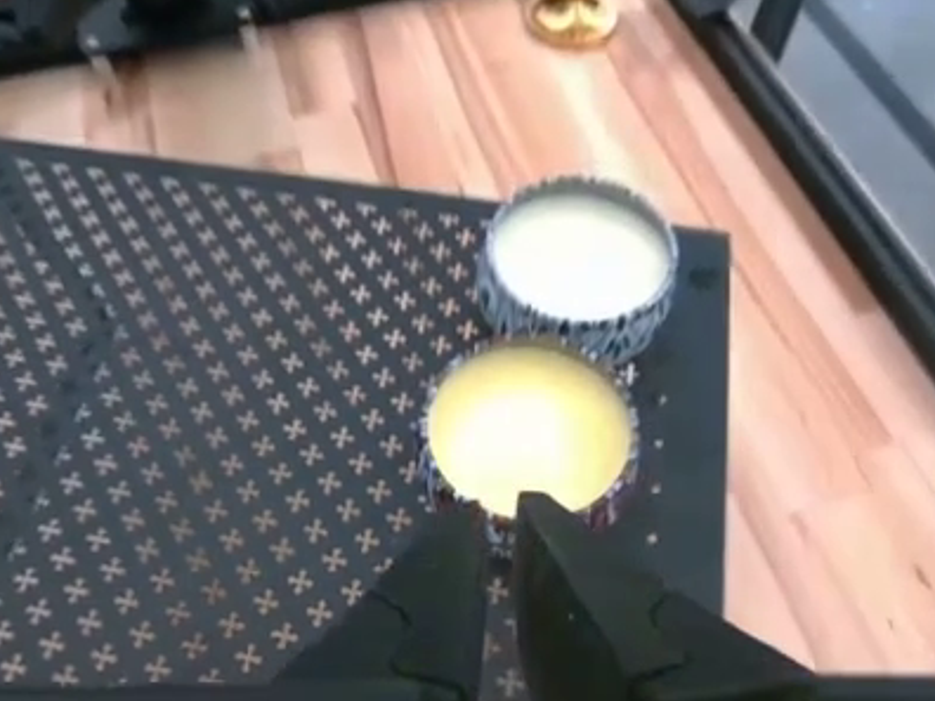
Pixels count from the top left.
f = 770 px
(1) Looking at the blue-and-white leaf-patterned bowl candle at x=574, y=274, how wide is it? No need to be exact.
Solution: I'd say 0.06 meters.
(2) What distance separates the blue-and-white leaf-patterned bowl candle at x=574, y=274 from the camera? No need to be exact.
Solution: Depth: 0.23 meters.
